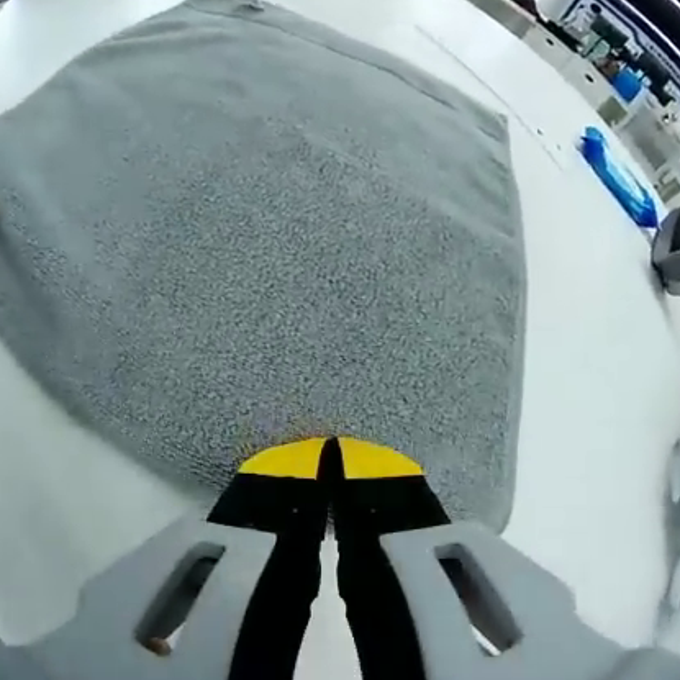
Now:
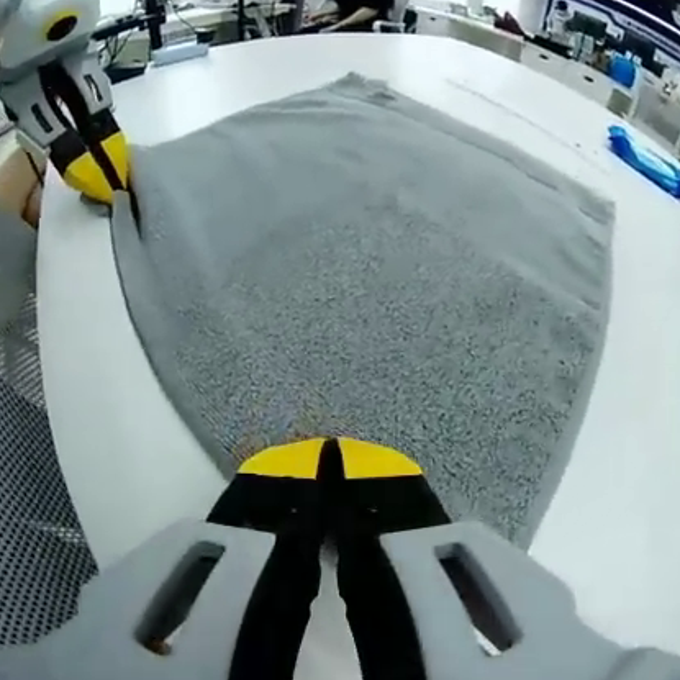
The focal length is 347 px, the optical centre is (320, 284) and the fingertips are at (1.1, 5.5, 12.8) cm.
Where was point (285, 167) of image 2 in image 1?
[156, 116]
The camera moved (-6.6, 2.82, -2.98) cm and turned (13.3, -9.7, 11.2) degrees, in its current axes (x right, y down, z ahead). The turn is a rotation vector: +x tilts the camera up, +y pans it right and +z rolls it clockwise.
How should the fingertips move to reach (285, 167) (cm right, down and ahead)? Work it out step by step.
In image 1: (156, 116)
Lens distortion: too large to triangulate
Depth by eye ≈ 24.3 cm
Right of the camera ≈ -2.5 cm
Down from the camera ≈ -8.6 cm
From the fingertips = (right, down, depth) − fingertips = (-2.5, -8.6, 24.3) − (1.1, 5.5, 12.8) = (-3.6, -14.1, 11.5) cm
Is that point where the fingertips would close? no
